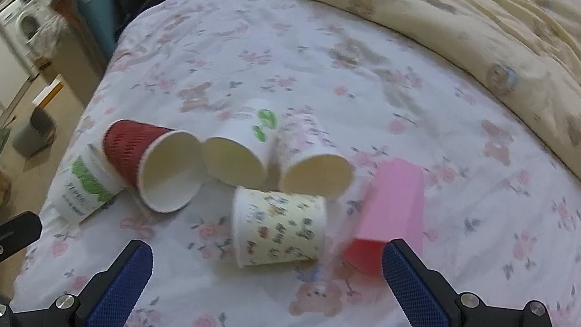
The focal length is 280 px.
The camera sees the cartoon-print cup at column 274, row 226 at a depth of 20.6 centimeters.
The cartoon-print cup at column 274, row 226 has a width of 7.1 centimeters.
